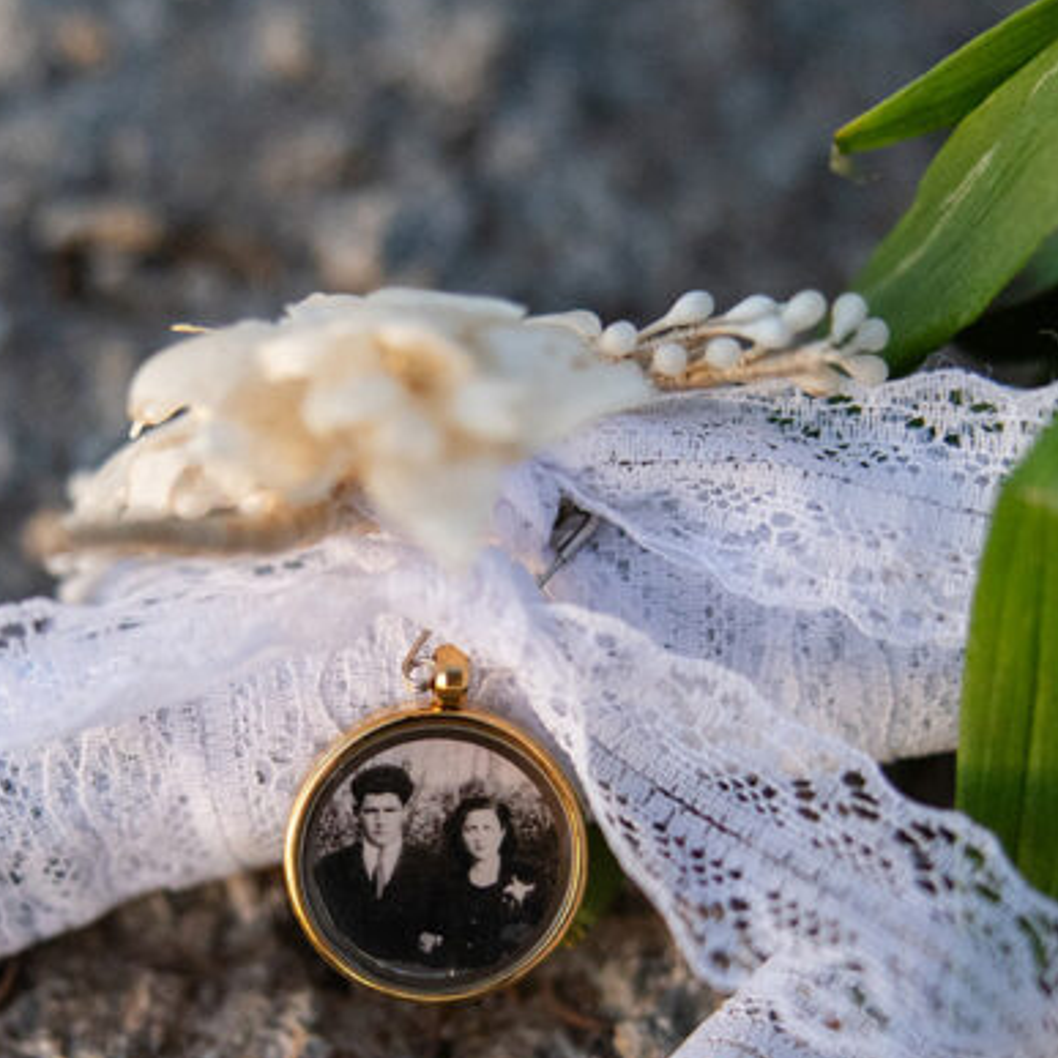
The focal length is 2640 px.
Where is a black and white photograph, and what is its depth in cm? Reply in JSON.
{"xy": [436, 859], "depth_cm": 22.2}
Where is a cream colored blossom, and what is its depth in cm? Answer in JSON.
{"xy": [419, 405], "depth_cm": 19.5}
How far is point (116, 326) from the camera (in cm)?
29.9
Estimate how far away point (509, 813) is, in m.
0.22
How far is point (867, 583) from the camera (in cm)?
21.1
